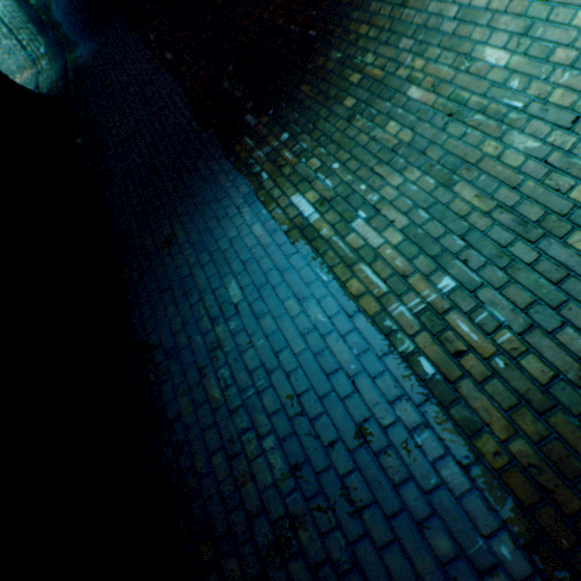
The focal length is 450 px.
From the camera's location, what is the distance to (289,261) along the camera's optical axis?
2984 mm

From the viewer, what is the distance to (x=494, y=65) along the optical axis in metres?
2.71

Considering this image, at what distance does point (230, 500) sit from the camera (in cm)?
219

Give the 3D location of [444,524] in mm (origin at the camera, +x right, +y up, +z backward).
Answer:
(586, -895, -1790)

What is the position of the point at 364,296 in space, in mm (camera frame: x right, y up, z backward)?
(412, -26, -2559)

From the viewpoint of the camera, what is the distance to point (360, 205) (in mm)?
2978

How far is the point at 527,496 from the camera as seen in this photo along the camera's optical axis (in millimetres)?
1732

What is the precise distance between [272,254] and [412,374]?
1328mm

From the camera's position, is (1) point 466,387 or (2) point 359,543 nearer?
(2) point 359,543

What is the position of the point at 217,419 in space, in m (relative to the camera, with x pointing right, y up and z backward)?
(-0.41, -0.70, -2.49)

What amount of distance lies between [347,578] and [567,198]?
197cm

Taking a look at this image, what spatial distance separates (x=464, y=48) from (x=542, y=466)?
8.31 ft

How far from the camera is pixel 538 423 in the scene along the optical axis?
1.84m

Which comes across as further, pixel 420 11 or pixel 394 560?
pixel 420 11

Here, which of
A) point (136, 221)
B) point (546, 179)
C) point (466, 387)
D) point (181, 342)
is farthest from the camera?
point (136, 221)

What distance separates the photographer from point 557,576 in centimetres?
158

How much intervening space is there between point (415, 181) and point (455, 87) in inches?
27.3

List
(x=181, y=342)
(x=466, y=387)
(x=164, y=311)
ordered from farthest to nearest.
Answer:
(x=164, y=311)
(x=181, y=342)
(x=466, y=387)

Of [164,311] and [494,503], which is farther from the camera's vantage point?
[164,311]

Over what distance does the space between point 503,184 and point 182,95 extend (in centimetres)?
439

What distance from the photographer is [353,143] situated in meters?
3.35

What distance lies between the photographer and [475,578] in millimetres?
1660

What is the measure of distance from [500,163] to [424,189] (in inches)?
17.1
